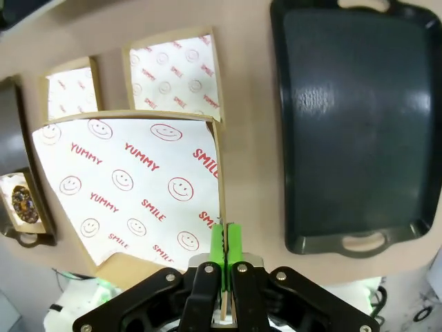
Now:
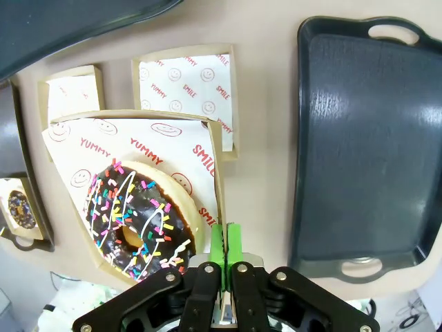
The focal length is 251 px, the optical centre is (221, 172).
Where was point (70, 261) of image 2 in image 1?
[73, 254]
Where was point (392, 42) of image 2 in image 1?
[365, 11]
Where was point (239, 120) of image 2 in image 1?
[225, 95]
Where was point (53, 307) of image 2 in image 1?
[60, 307]
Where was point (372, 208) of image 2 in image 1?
[366, 176]
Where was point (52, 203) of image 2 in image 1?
[54, 196]
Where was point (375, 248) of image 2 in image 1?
[375, 220]
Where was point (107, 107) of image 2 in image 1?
[102, 97]
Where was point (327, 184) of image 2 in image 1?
[316, 152]
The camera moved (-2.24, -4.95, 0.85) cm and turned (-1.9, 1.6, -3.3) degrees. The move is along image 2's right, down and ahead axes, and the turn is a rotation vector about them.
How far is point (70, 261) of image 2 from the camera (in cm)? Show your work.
Same point in image 1: (73, 254)
Lens distortion: too large to triangulate
Depth by eye ≈ 49.1 cm
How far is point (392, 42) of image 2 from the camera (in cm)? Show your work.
Same point in image 1: (365, 11)
Lens distortion: too large to triangulate
Depth by eye ≈ 25.3 cm
